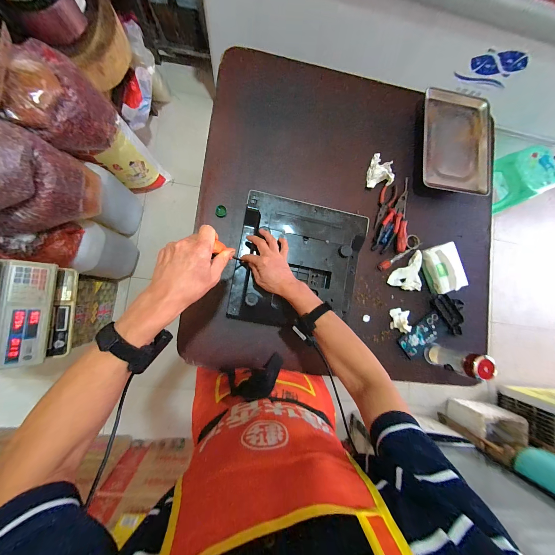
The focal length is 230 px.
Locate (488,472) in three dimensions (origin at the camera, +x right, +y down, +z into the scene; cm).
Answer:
(105.4, 97.5, 116.7)

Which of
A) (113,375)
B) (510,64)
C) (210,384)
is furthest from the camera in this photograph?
(510,64)

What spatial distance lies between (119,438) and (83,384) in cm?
129.3

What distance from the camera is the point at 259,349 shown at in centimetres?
67.3

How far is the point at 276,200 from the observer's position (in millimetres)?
609

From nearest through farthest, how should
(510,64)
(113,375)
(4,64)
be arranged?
(113,375)
(4,64)
(510,64)

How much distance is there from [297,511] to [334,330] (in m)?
0.267

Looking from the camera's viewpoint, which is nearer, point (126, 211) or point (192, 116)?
point (126, 211)

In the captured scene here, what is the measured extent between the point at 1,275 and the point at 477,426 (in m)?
2.378

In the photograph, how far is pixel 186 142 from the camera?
1.393m

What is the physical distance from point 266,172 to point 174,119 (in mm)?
1067

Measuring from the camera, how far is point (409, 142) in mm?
760

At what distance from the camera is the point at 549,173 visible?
4.153 feet

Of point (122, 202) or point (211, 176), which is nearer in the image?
point (211, 176)

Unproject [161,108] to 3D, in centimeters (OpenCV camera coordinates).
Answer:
(-68.0, -99.2, 136.9)

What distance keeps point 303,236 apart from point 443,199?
1.744 ft

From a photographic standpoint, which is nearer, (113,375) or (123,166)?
(113,375)

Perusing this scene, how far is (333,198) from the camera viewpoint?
0.737 m

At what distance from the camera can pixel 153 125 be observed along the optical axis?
1.385 metres

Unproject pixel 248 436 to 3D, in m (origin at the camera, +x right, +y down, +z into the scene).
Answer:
(-0.042, 0.229, 0.337)

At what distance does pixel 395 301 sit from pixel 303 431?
51.4cm

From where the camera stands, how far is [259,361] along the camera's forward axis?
670 mm

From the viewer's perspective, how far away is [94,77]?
2.982 ft
